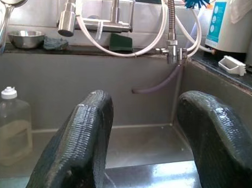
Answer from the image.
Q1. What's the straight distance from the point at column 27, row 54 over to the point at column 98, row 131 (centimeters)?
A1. roughly 52.0 cm

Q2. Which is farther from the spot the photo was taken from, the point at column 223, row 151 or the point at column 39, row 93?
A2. the point at column 39, row 93

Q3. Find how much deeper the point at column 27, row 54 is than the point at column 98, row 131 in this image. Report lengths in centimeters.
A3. roughly 45.6 cm

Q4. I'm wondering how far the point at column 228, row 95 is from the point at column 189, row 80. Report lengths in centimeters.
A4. roughly 14.8 cm

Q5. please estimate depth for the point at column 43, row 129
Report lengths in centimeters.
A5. roughly 60.1 cm

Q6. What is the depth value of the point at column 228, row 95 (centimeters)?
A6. roughly 43.9 cm

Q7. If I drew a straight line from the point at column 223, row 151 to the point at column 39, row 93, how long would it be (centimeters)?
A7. roughly 56.0 cm

